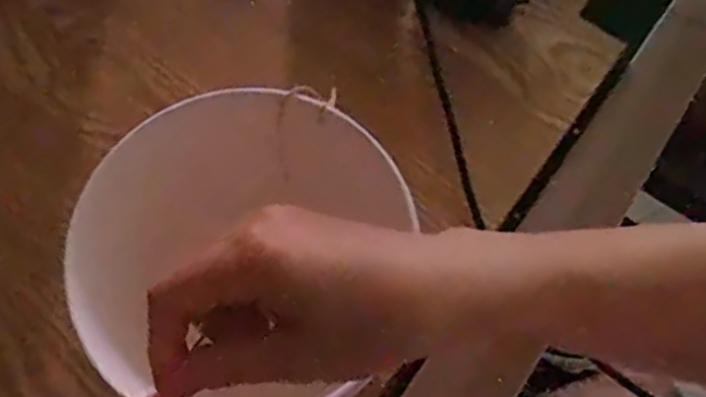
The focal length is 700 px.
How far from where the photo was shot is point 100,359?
0.997 feet

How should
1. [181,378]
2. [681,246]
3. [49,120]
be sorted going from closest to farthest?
[181,378], [681,246], [49,120]

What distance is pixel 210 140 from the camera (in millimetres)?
344

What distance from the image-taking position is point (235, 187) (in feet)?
1.14

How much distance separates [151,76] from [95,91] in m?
0.04

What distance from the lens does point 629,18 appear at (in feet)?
1.67

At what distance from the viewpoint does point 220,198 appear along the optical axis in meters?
0.35

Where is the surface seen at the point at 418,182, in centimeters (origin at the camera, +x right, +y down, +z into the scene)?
(4.4, -1.2, 47.9)

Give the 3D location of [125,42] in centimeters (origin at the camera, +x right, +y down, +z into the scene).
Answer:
(-17.0, -11.8, 51.0)

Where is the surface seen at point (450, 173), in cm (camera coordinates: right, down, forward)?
(6.5, -1.8, 46.9)

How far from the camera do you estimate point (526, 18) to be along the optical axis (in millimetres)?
507

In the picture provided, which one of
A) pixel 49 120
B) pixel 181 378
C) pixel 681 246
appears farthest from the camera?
pixel 49 120

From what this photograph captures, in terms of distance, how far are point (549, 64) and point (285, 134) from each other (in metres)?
0.24

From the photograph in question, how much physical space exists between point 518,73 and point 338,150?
21.1 centimetres

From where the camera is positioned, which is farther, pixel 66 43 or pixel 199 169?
pixel 66 43

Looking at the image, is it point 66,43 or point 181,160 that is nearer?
point 181,160

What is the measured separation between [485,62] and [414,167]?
0.10 metres

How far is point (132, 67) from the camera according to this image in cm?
50.2

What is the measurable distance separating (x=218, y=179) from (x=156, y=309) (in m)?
0.10

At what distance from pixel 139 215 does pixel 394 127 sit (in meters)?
0.21

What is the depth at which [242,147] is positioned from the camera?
34.6 centimetres

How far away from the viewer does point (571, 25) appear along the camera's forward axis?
50.8cm
